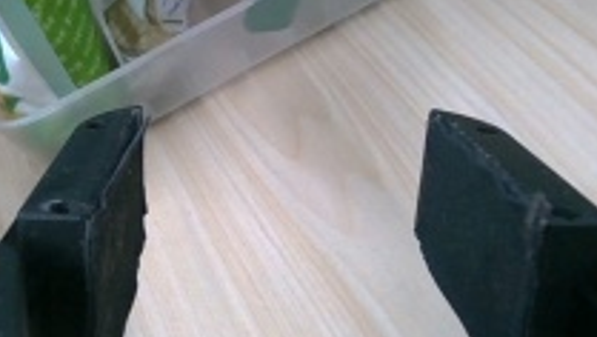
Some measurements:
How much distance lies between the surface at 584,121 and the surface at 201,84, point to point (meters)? 0.161m
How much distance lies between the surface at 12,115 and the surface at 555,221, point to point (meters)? 0.232m
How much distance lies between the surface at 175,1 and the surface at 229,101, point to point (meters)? 0.056m
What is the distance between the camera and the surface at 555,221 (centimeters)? 7.5cm
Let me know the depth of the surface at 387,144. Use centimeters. 26.9cm
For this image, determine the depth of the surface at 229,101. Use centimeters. 29.4cm
